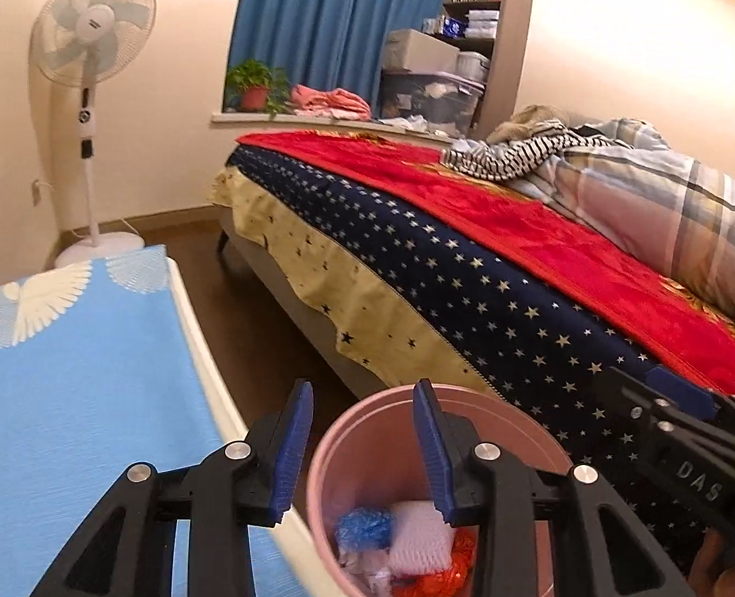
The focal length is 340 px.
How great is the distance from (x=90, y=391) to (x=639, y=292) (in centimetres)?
57.3

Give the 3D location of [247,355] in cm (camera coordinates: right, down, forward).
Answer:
(-30.7, 14.6, 82.0)

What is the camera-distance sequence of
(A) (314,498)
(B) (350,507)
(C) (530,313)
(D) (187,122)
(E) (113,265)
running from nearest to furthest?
(A) (314,498)
(C) (530,313)
(B) (350,507)
(E) (113,265)
(D) (187,122)

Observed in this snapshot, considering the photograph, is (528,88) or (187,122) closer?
(187,122)

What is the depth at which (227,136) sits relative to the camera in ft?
4.265

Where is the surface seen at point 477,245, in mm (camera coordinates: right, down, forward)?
(120, -59, 355)

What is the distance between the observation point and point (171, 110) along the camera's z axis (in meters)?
1.066

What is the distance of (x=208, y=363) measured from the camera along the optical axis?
298 millimetres

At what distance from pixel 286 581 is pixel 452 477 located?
0.157 meters

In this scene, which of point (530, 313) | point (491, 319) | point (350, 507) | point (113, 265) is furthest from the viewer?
point (113, 265)

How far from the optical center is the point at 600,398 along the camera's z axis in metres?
0.241

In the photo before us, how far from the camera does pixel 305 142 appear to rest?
30.73 inches

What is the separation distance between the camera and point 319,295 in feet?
1.862

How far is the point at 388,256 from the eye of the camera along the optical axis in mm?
425

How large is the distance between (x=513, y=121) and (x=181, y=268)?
1.294 meters

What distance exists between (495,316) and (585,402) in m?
0.126

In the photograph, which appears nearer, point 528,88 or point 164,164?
point 164,164

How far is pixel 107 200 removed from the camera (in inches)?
42.11

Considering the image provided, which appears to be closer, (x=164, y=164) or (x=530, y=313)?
(x=530, y=313)

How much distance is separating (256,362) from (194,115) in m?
1.098

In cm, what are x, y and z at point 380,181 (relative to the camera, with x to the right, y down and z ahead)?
(2.0, -18.2, 50.1)

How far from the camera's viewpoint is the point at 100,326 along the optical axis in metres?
0.298

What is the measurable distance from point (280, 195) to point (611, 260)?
0.602 meters
